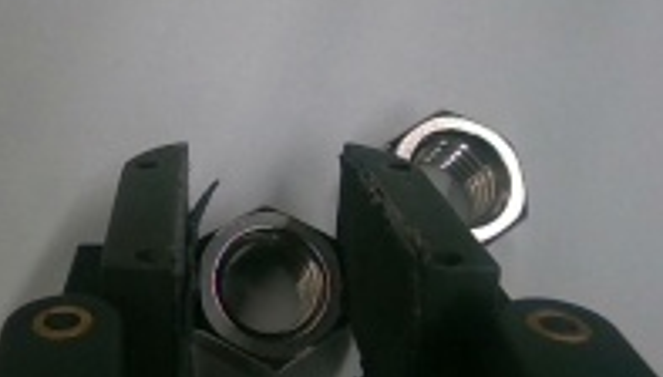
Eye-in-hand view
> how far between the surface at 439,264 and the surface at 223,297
about 0.029 m
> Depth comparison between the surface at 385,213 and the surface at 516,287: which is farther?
the surface at 516,287
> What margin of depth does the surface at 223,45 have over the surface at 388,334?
about 0.045 m
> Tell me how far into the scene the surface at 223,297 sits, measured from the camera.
about 0.090 m
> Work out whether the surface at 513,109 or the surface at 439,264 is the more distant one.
the surface at 513,109
